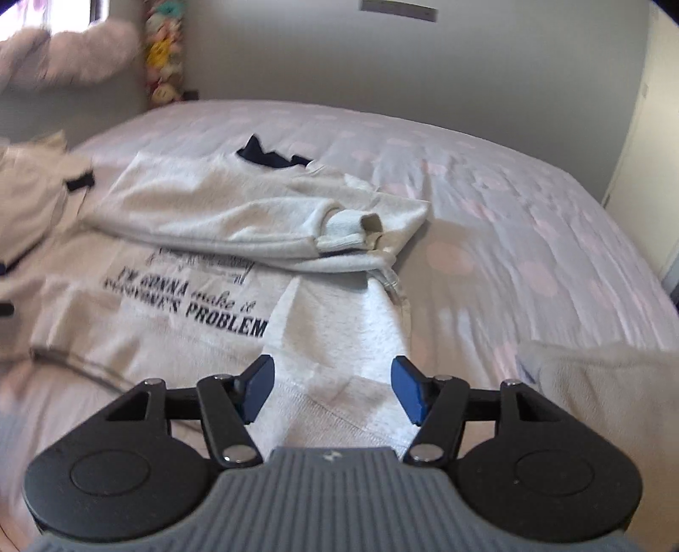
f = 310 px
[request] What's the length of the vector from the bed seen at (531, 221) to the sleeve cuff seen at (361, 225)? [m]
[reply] 0.41 metres
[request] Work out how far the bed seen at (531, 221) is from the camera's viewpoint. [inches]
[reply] 21 inches
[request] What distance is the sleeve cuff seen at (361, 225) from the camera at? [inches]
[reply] 13 inches
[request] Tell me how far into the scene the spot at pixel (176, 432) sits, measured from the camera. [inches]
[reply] 7 inches
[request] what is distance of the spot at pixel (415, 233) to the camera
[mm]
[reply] 440 millimetres
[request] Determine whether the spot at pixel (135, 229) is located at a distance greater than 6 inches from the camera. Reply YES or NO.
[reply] YES
